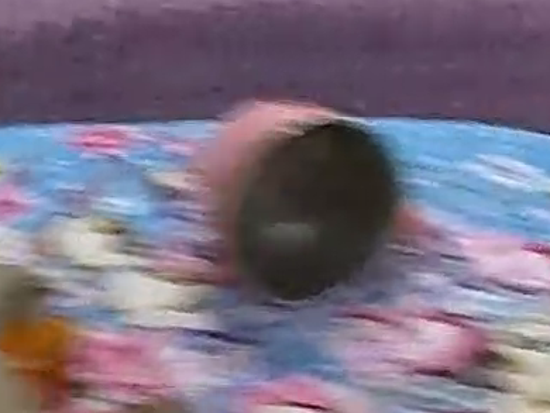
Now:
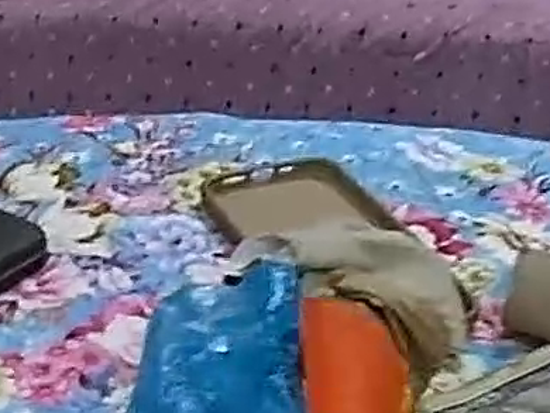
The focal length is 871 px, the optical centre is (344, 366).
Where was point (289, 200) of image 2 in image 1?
out of view
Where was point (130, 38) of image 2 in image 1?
out of view
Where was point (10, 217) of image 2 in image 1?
out of view
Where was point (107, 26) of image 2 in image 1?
out of view
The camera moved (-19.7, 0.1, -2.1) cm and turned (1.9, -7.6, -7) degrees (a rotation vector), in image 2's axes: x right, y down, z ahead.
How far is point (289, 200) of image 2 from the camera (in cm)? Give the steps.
Match in image 1: out of view, so can't triangulate
Depth by eye: about 42.4 cm
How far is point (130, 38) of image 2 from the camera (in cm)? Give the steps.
Match in image 1: out of view, so can't triangulate
Depth by eye: about 96.2 cm
